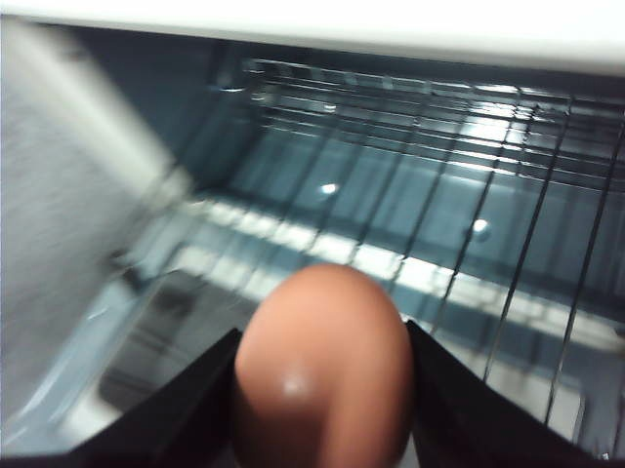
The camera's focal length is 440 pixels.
Estimate, in the real 3D scene, the distance from pixel column 448, row 227 to pixel column 159, row 200. In centimeters, please.
Answer:
19.2 centimeters
Estimate, in the real 3D scene, the distance from pixel column 434, row 129 to pixel column 580, row 20. In centimeters, please.
Answer:
23.4 centimeters
Estimate, in the real 3D scene, the distance from pixel column 59, row 369 to pixel column 344, row 416. In centimeters, please.
Answer:
30.1 centimeters
Please report the distance between the lens and pixel column 159, row 200. In centimeters, please.
Answer:
30.1 centimeters
